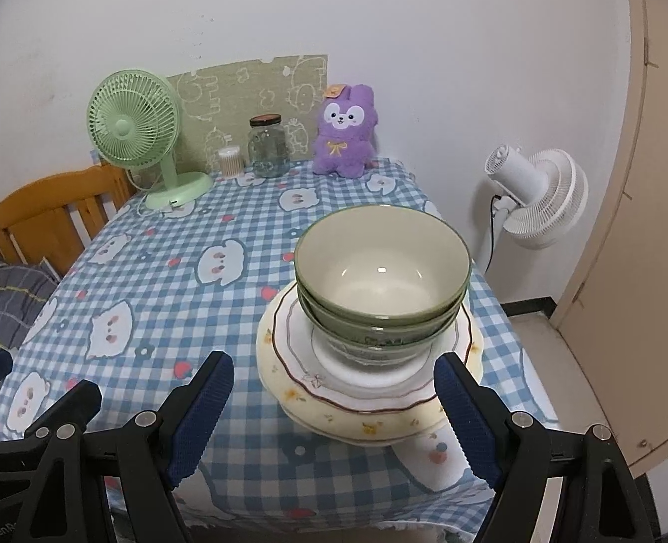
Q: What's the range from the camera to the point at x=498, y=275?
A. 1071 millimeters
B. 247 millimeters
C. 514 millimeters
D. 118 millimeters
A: A. 1071 millimeters
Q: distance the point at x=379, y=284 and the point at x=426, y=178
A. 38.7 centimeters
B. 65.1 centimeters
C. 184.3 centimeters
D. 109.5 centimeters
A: B. 65.1 centimeters
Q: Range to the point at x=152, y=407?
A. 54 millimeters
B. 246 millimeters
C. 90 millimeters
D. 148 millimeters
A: B. 246 millimeters
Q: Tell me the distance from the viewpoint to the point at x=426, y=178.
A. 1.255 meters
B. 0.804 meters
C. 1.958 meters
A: B. 0.804 meters
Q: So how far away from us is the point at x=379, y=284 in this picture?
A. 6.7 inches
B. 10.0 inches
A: B. 10.0 inches
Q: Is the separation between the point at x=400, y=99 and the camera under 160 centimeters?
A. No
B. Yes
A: B. Yes
